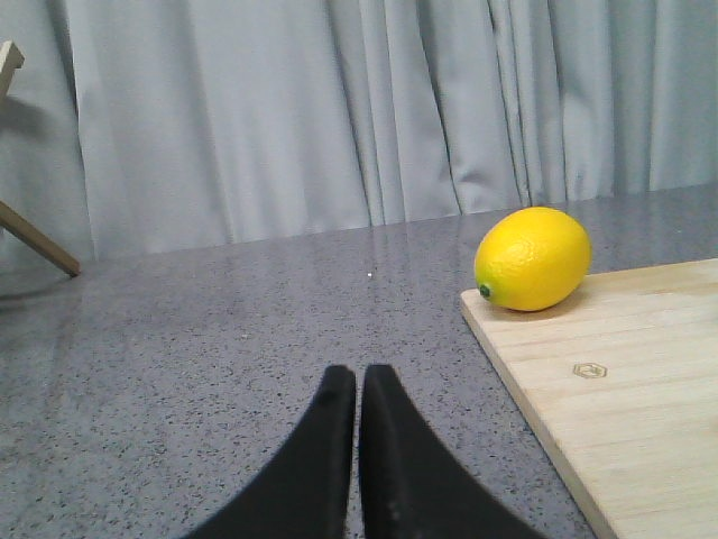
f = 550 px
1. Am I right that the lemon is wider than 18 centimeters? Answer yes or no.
no
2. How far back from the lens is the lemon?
35.1 centimeters
